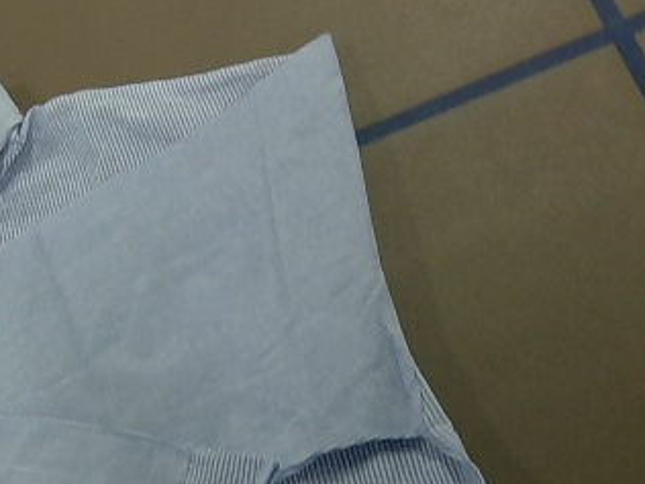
[request] Distance of the surface at (5, 321) from the lens? (Unit: meters) Answer in JSON.
[reply] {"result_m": 0.484}
[request] Let me know the depth of the surface at (337, 109). (Unit: meters) Answer in JSON.
[reply] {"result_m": 0.499}
[request] how far apart the surface at (292, 415) and the surface at (39, 172)
(Unit: meters) Answer in JSON.
[reply] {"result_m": 0.215}
[request] I need to know which of the surface at (292, 415) and the surface at (109, 227) is farther from the camera. Answer in JSON.
[reply] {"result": "surface at (109, 227)"}
[request] The surface at (184, 438) to the surface at (109, 227), how far? (Unit: meters) Answer in JSON.
[reply] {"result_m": 0.124}
[request] Along the viewing direction, how far away is the surface at (374, 172)? (Unit: meters) Answer in JSON.
[reply] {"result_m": 0.489}
[request] camera to the surface at (39, 172) distance pls
(Unit: meters) Answer in JSON.
[reply] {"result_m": 0.530}
[request] Please determine how far apart the surface at (374, 172) and the surface at (337, 109) are. (Unit: meters) Answer in JSON.
[reply] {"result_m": 0.040}
